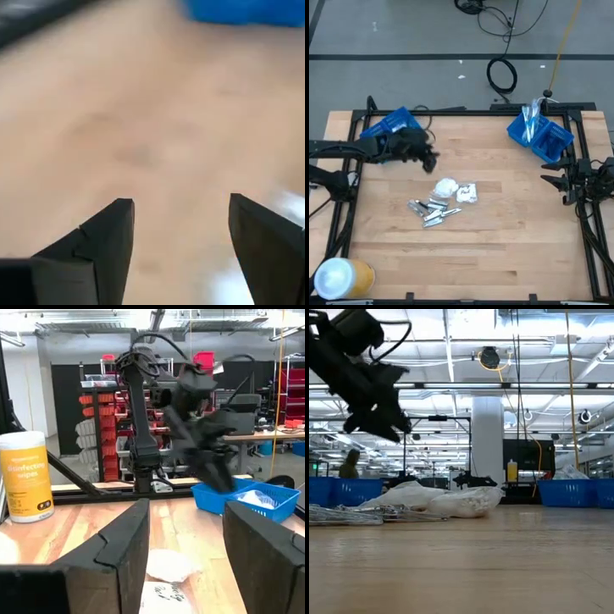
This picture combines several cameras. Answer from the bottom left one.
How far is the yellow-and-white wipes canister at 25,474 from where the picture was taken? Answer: 64.0 cm
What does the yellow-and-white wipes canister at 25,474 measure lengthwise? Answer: 21.8 cm
